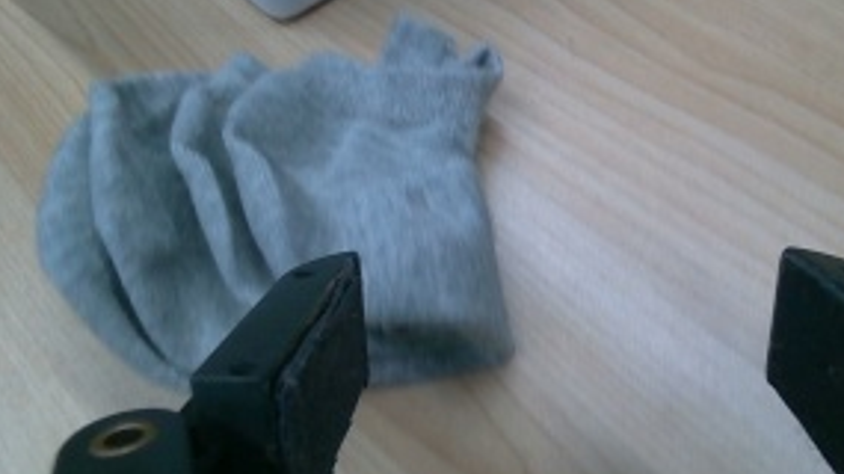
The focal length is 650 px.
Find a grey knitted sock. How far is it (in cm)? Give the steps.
Location: (235, 173)
Endpoints: (38, 213), (482, 198)
Apparent size = √((482 - 38)² + (213 - 198)²) = 444 px
Physical size ≈ 8.9 cm
Distance = focal length × physical size / apparent size = 650 × 8.9 / 444 = 13.0 cm
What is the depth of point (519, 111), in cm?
18.1
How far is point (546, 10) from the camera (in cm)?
20.1
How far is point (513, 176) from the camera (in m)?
0.170
